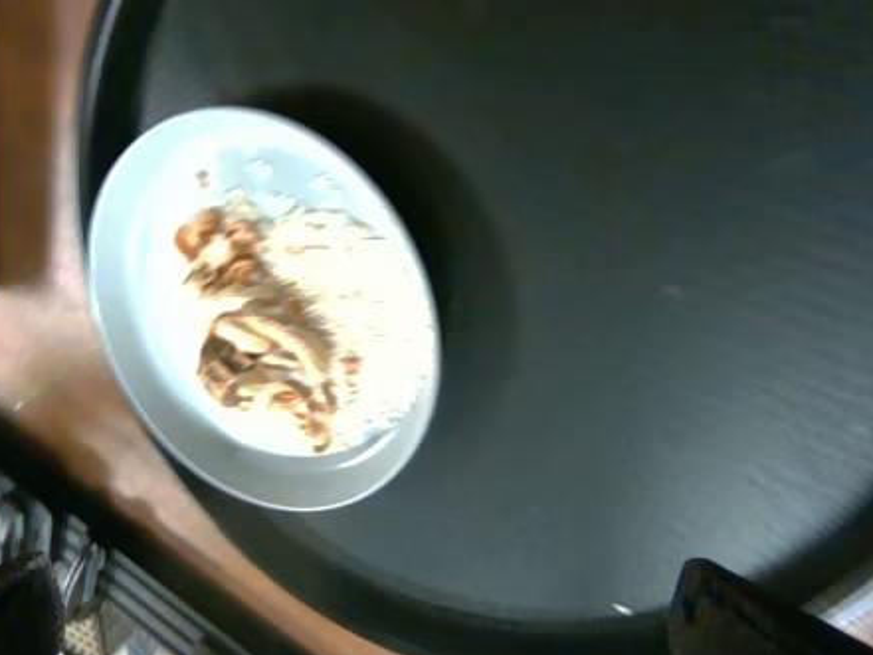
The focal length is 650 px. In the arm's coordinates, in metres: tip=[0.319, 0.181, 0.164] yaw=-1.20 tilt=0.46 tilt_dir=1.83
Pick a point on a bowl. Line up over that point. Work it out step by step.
Bowl: at (220, 149)
Where the gripper would land: (571, 296)
Offset right in the picture ≈ -0.152 m
Offset up in the picture ≈ 0.047 m
Picture right, in the arm's axes = (cos(yaw), sin(yaw)) = (cos(-1.20), sin(-1.20)) = (0.362, -0.932)
Picture up, in the arm's axes = (-sin(yaw), cos(yaw)) = (0.932, 0.362)
Move = offset right × picture right + offset up × picture up = -0.152 × (0.362, -0.932) + 0.047 × (0.932, 0.362) = (-0.011, 0.159) m
Target = tip + move = (0.319, 0.181) + (-0.011, 0.159) = (0.308, 0.340) m
Distance to move = √((-0.011)² + 0.159²) = 0.159 m
Lined up already (within 0.02 m)? 0.159 ≥ 0.02, so no
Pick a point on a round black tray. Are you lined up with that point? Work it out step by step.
Round black tray: at (687, 177)
Where the gripper would land: (571, 296)
Offset right in the picture ≈ 0.032 m
Offset up in the picture ≈ 0.044 m
Picture right, in the arm's axes = (cos(yaw), sin(yaw)) = (cos(-1.20), sin(-1.20)) = (0.362, -0.932)
Picture up, in the arm's axes = (-sin(yaw), cos(yaw)) = (0.932, 0.362)
Move = offset right × picture right + offset up × picture up = 0.032 × (0.362, -0.932) + 0.044 × (0.932, 0.362) = (0.053, -0.014) m
Target = tip + move = (0.319, 0.181) + (0.053, -0.014) = (0.372, 0.167) m
Distance to move = √(0.053² + (-0.014)²) = 0.055 m
Lined up (within 0.02 m)? 0.055 ≥ 0.02, so no
